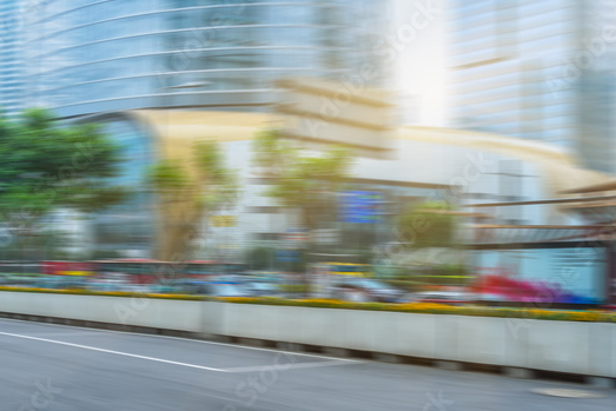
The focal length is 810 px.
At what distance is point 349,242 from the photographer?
23212mm

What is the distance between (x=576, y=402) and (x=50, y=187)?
36.5m

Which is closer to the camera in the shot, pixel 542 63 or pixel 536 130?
pixel 542 63

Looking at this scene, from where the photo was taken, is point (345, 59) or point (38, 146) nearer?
point (38, 146)

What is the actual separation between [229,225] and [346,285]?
12.8 metres

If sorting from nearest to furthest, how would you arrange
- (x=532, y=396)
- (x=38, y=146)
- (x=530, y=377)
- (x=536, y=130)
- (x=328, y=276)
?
1. (x=532, y=396)
2. (x=530, y=377)
3. (x=328, y=276)
4. (x=38, y=146)
5. (x=536, y=130)

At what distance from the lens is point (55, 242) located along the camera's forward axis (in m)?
37.3

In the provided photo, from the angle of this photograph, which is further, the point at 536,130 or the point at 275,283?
the point at 536,130

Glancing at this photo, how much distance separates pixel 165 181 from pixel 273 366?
2851 cm

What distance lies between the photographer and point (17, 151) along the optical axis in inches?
1618

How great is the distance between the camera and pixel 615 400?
1001cm

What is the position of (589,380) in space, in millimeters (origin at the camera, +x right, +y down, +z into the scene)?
(4172, 2607, 11891)

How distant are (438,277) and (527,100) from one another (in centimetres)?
4025

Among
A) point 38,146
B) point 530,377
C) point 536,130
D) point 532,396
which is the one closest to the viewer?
point 532,396

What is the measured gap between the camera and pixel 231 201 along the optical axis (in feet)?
128

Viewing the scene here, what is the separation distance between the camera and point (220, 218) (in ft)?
116

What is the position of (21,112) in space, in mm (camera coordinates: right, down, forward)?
(-15244, -4928, 42914)

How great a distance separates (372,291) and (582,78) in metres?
40.5

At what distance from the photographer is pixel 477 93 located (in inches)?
2108

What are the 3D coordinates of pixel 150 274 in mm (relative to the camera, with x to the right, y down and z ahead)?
(-6086, 2686, 30785)

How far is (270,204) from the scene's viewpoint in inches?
1446

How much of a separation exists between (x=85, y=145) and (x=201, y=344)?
2808 centimetres

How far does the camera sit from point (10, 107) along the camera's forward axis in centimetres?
4436
